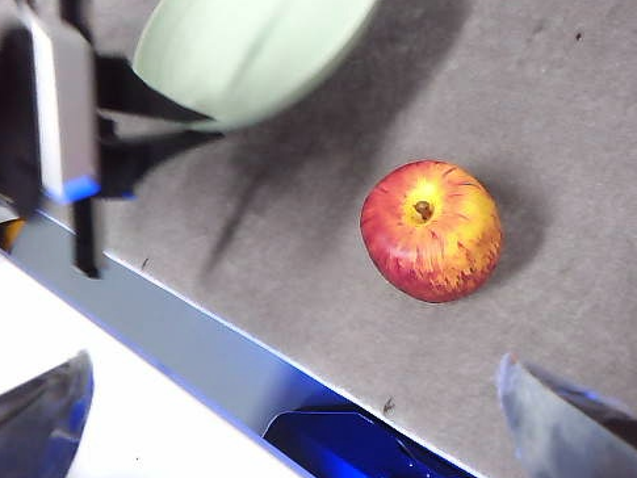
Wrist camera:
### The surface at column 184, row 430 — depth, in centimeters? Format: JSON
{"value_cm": 38.0}

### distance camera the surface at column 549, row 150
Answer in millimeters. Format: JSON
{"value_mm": 349}

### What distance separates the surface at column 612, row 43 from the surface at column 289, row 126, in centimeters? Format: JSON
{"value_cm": 21.0}

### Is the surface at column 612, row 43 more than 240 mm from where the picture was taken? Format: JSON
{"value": true}

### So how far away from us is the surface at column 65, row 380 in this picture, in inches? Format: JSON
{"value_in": 4.4}

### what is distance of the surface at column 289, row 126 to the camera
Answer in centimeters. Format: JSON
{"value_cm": 43.3}

